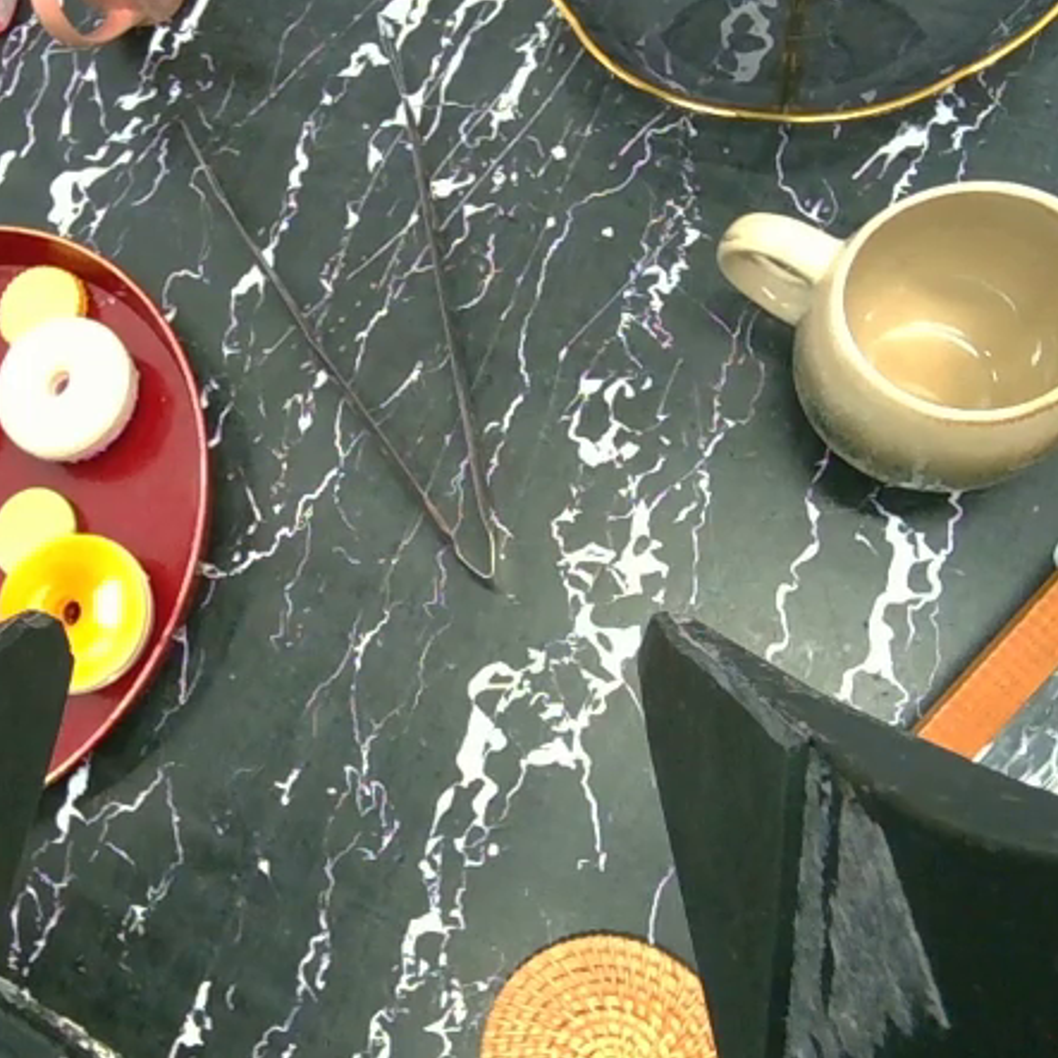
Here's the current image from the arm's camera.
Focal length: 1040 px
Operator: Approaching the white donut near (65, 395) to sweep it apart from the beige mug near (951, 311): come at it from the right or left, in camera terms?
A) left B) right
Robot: B) right
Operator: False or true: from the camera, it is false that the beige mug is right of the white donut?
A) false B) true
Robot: A) false
